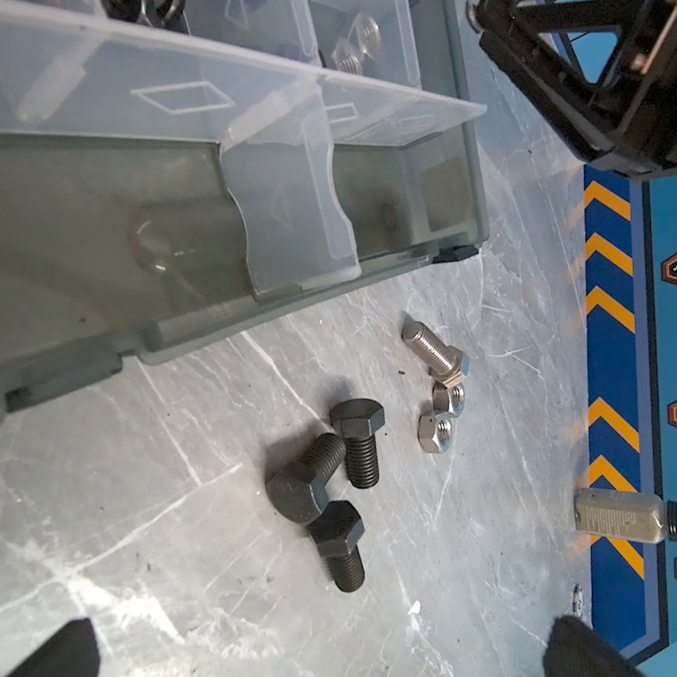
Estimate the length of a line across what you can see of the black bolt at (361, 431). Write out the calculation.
True size ≈ 4.3 cm
Edge pixels: (352, 399), (377, 482)
Apparent size = √((377 - 352)² + (482 - 399)²) = 87 px
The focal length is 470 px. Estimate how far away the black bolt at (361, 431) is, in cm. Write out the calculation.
Depth = focal length × true size / apparent size = 470 × 4.3 / 87 = 23.2 cm
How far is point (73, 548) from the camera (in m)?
0.145
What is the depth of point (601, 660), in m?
0.080
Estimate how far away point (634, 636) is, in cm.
65.8
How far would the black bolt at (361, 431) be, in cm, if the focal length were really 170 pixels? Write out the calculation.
Depth = focal length × true size / apparent size = 170 × 4.3 / 87 = 8.4 cm
